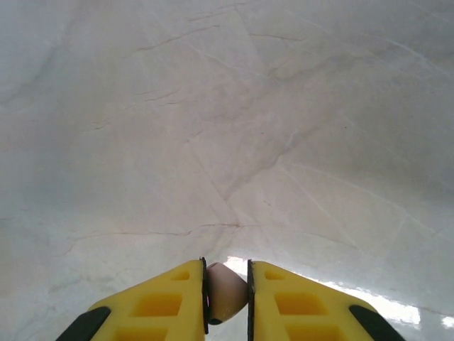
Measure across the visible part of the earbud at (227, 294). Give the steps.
Real size ≈ 1.5 cm
Edges: (226, 267), (229, 319)
Size in pixels = √((229 − 226)² + (319 − 267)²) = 52 px
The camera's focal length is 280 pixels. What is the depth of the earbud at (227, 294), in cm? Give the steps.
Distance = focal length × real size / size in pixels = 280 × 1.5 / 52 = 8.1 cm
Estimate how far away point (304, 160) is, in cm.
13.6
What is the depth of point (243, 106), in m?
0.148
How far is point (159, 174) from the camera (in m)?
0.183
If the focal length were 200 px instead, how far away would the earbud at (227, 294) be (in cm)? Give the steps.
Distance = focal length × real size / size in pixels = 200 × 1.5 / 52 = 5.8 cm
